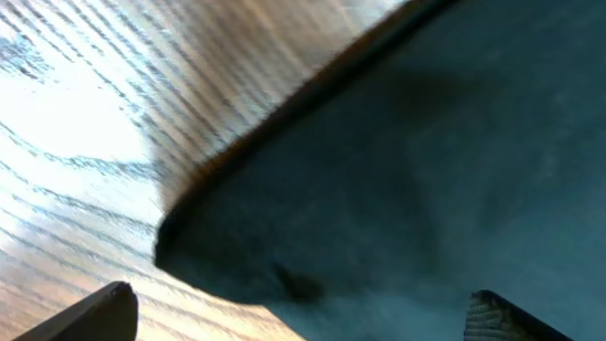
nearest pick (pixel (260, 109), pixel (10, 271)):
pixel (260, 109)
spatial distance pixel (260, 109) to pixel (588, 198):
87 millimetres
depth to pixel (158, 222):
112 millimetres
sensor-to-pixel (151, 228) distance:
113 millimetres
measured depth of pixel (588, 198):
107 millimetres
